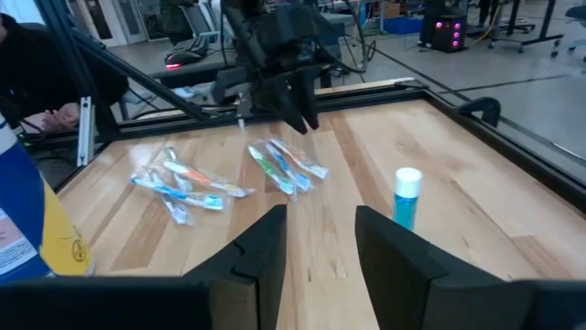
1. How far forward along the approach axis does the small blue bottle at x=407, y=175 sit relative to the gripper's fingertips?
155 millimetres.
2. How far do the fingertips need to slide left or right to match up with the small blue bottle at x=407, y=175?
94 millimetres right.
